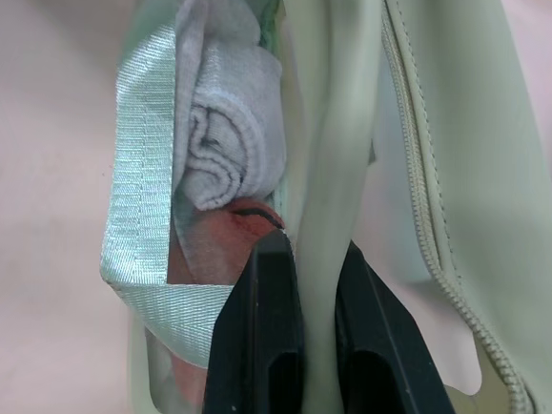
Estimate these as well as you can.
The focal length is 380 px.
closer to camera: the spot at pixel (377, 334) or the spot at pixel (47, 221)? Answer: spot at pixel (377, 334)
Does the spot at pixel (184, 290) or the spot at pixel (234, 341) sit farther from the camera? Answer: spot at pixel (184, 290)
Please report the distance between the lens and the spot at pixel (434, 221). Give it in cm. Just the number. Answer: 8.4
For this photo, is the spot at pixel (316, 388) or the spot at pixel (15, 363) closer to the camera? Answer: spot at pixel (316, 388)
